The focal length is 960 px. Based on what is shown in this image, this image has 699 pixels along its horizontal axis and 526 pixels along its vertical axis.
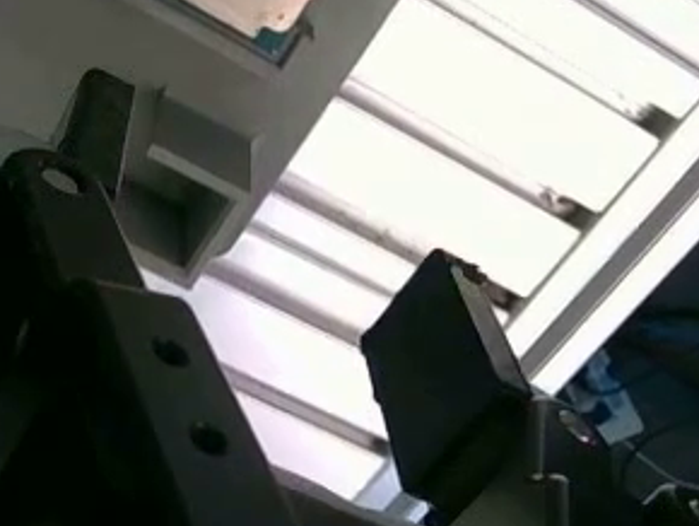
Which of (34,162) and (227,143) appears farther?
(227,143)

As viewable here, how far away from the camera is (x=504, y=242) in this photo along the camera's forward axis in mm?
344

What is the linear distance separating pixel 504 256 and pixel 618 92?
6.7 cm

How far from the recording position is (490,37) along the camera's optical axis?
305mm

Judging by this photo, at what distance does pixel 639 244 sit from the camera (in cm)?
34.8

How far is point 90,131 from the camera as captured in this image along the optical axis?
0.417 feet

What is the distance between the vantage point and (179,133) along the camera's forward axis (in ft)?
0.912

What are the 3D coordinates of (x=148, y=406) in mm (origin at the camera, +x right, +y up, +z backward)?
(-16, -12, -76)

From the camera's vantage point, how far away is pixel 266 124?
0.996ft

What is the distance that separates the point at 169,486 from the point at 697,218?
1.000 ft

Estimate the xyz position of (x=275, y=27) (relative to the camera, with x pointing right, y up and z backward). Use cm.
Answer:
(-2.1, 6.7, -27.3)

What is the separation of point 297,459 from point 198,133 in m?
0.156

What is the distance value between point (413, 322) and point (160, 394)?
0.076 m

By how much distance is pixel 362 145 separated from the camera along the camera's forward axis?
318 mm

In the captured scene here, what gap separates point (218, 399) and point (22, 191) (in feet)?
0.120

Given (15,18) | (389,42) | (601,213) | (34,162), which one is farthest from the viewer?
(601,213)

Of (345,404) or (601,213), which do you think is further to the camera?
(345,404)

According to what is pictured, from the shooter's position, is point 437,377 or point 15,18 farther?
point 15,18

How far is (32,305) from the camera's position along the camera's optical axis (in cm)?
9.2

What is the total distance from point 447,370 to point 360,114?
18.6 cm

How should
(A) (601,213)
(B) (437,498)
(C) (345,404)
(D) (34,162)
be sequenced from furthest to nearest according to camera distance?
(C) (345,404) > (A) (601,213) > (B) (437,498) > (D) (34,162)

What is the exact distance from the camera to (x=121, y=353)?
0.081 metres

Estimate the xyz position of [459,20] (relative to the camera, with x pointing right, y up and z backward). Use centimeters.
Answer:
(3.3, 7.5, -30.1)
